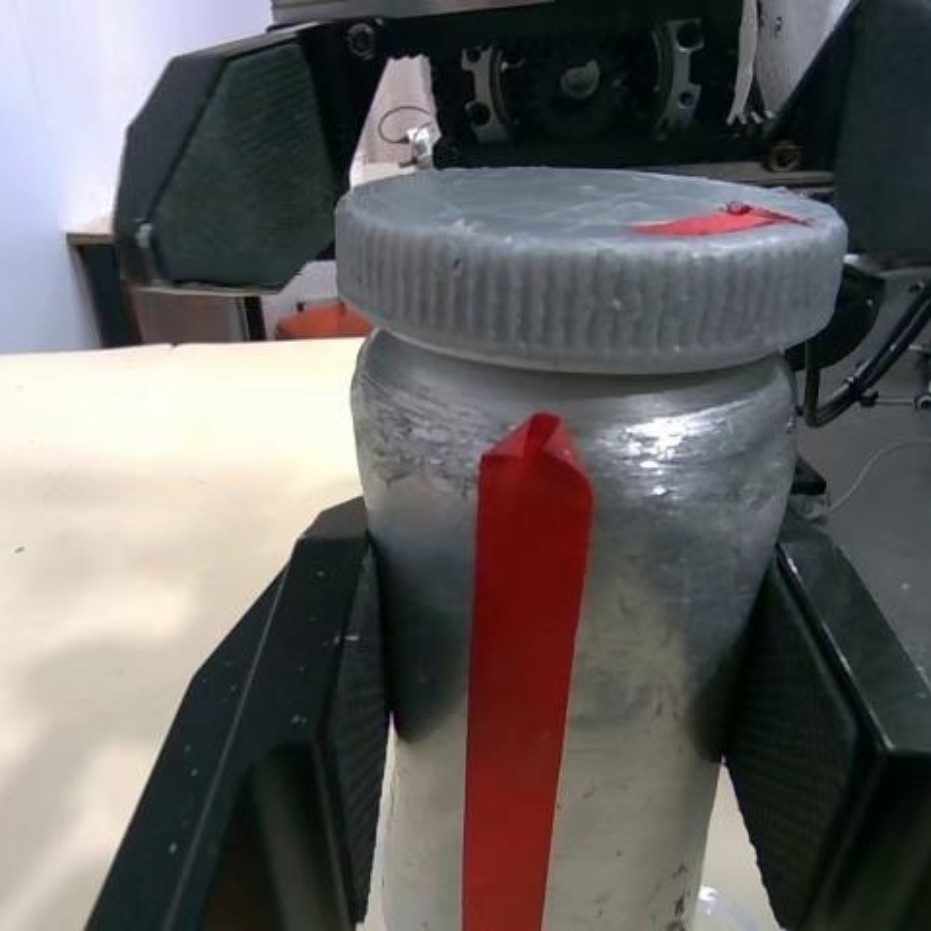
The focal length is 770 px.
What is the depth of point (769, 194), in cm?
7.4
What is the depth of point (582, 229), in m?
0.060
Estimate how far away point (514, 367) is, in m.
0.062
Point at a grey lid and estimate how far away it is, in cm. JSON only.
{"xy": [513, 266], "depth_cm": 5.7}
